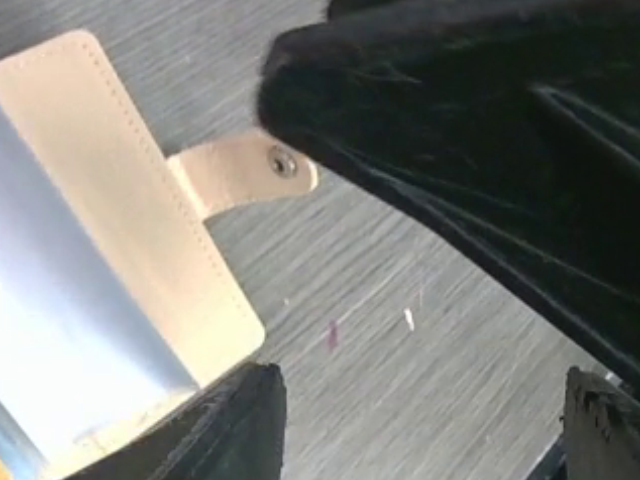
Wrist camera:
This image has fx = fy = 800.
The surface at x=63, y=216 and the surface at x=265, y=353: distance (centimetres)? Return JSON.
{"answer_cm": 7.7}
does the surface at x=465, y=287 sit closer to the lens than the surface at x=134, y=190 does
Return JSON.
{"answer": false}
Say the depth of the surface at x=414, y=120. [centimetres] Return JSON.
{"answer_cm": 9.9}
